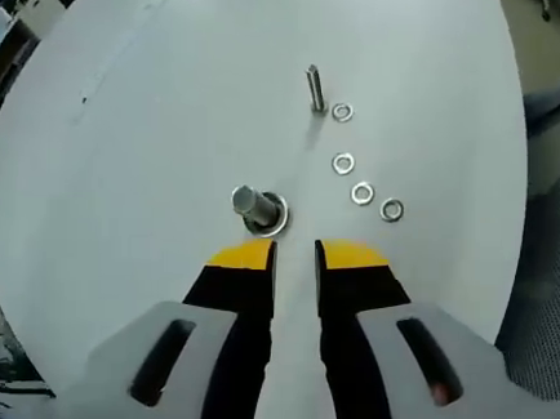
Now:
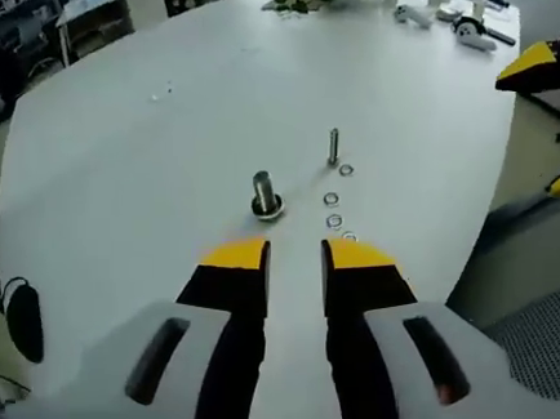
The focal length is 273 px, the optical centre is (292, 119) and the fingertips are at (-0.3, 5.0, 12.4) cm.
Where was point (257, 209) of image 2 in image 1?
[255, 227]
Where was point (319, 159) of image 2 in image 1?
[303, 111]
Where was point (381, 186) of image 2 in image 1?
[394, 118]
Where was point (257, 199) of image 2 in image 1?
[250, 219]
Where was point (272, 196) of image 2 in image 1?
[269, 205]
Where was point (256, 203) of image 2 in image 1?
[251, 221]
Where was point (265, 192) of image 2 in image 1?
[257, 210]
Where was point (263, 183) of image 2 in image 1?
[251, 203]
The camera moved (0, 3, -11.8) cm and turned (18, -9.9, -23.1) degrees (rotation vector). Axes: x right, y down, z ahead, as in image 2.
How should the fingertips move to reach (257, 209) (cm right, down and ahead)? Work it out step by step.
Match in image 1: (255, 227)
Lens distortion: small
With the camera's turn undone = (255, 227) rotated by (-18, 9.9, 23.1) degrees = (234, 318)
Shift in y = 318 - 209 = 109 px
Pixels from centre = 318 - 119 = 199 px
Depth = (focal length * move down - pixels from centre * move ahead) / shift = (273 * 3 - 199 * (-11.8)) / 109 = (819 - (-2348.2)) / 109 = 3167.2 / 109 = 29.1 cm
Right of the camera: about -4.0 cm
Down from the camera: about 10.0 cm
Offset = (right, down, depth) - fingertips = (-4.0, 10.0, 29.1) - (-0.3, 5.0, 12.4) = (-3.7, 5.0, 16.7) cm
Would the fingertips close on that exact spot? no
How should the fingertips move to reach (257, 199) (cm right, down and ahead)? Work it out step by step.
Match in image 1: (250, 219)
Lens distortion: small
With the camera's turn undone = (250, 219) rotated by (-18, 9.9, 23.1) degrees = (234, 306)
Shift in y = 306 - 199 = 107 px
Pixels from centre = 306 - 119 = 187 px
Depth = (focal length * move down - pixels from centre * move ahead) / shift = (273 * 3 - 187 * (-11.8)) / 107 = (819 - (-2206.6)) / 107 = 3025.6 / 107 = 28.3 cm
Right of the camera: about -3.8 cm
Down from the camera: about 8.5 cm
Offset = (right, down, depth) - fingertips = (-3.8, 8.5, 28.3) - (-0.3, 5.0, 12.4) = (-3.5, 3.5, 15.9) cm
Would the fingertips close on that exact spot? no
